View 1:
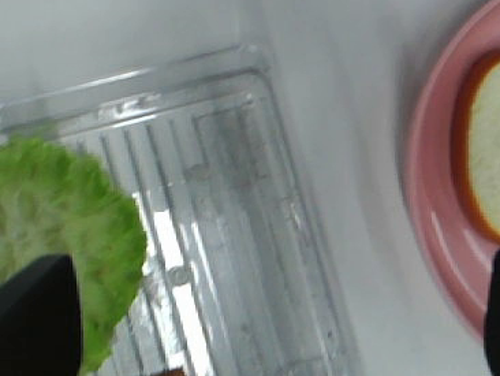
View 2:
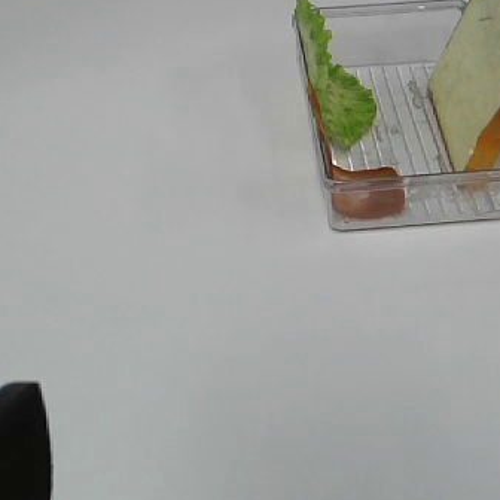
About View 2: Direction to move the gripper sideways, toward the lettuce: right.
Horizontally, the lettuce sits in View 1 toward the left.
